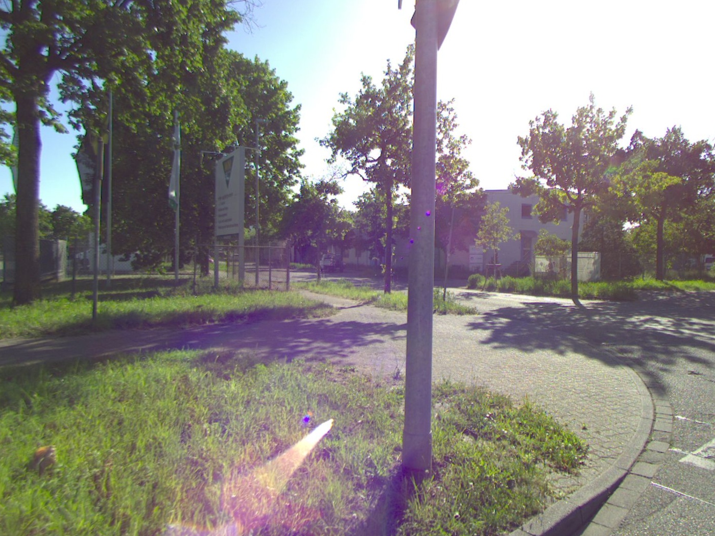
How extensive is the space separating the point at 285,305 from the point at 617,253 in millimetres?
27160

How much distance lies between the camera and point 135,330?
8489 mm

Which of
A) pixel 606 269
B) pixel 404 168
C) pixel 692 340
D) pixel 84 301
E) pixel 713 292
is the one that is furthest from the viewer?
pixel 606 269

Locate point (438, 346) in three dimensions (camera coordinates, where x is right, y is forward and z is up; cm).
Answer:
(135, 828, -124)

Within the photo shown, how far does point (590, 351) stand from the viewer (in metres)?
8.23

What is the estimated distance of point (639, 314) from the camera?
1339 cm

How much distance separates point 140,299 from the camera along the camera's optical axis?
11.9 m

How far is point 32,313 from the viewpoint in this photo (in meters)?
8.87

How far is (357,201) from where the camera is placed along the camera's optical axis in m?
41.0

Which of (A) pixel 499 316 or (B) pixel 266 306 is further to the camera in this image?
(A) pixel 499 316

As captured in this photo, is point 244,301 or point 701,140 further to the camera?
point 701,140

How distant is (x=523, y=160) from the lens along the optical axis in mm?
22393

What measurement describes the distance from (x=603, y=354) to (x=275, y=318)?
6181 mm

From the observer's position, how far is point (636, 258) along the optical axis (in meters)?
31.0

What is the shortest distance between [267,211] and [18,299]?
1531cm

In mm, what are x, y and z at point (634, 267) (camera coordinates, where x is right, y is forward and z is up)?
(17630, 31189, 47)

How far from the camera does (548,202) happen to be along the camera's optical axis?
24.0 metres

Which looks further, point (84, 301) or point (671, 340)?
point (84, 301)

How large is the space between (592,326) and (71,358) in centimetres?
1005

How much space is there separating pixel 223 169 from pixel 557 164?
42.6ft

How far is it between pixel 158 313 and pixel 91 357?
3.45 metres

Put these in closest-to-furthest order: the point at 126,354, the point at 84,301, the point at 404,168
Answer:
the point at 126,354 < the point at 84,301 < the point at 404,168

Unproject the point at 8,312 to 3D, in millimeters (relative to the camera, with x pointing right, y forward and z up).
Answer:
(-5684, 8707, -699)
